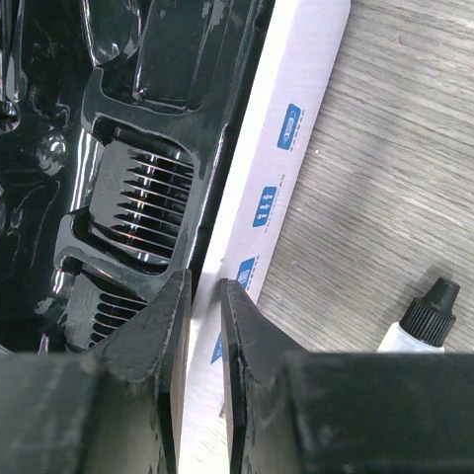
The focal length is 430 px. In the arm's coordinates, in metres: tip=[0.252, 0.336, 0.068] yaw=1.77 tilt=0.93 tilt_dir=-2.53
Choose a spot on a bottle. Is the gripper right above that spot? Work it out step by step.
Bottle: pixel (416, 335)
Spot straight below the gripper: (253, 273)
Gap right in the image ≈ 0.064 m
Gap up in the image ≈ -0.019 m
Image right, in the arm's axes = (cos(yaw), sin(yaw)) = (cos(1.77), sin(1.77)) = (-0.198, 0.980)
Image up, in the arm's axes = (-sin(yaw), cos(yaw)) = (-0.980, -0.198)
Move = gap right × image right + gap up × image up = 0.064 × (-0.198, 0.980) + (-0.019) × (-0.980, -0.198) = (0.006, 0.066) m
Goal = tip + move = (0.252, 0.336) + (0.006, 0.066) = (0.258, 0.402) m
Length of the move = √(0.006² + 0.066²) = 0.066 m
Lined up (within 0.02 m)? 0.066 ≥ 0.02, so no
